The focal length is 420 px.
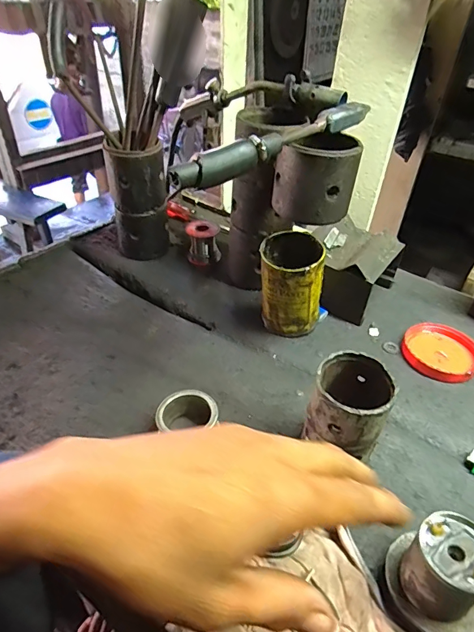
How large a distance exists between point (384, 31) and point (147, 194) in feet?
1.46

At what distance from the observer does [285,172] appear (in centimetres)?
45.0

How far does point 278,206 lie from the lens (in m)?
0.48

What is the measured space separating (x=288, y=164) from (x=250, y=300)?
0.713 ft

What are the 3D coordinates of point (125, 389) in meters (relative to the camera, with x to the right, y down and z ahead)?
(-0.129, 0.085, 0.483)

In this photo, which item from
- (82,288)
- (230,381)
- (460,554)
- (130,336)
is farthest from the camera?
(82,288)

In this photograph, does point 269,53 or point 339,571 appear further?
point 269,53

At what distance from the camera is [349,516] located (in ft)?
0.63

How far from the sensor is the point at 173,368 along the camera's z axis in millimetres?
506

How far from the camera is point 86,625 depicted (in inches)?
23.48

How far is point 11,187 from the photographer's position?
252.7 cm

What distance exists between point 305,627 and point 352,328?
41.9 centimetres

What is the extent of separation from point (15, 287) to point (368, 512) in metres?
0.58

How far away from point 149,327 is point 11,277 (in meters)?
0.24

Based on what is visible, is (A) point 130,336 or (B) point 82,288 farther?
(B) point 82,288

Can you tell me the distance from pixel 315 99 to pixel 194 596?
20.26 inches

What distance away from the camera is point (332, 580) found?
323 mm

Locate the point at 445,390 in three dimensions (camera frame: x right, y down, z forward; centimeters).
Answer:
(24.3, 8.7, 48.8)

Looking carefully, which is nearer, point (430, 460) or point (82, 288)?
point (430, 460)

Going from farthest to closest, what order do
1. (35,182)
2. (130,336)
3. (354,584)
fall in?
1. (35,182)
2. (130,336)
3. (354,584)

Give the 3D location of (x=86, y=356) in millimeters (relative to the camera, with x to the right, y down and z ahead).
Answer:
(-187, 51, 522)

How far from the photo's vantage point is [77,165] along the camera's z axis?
2621 mm

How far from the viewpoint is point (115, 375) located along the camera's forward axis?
0.51 meters
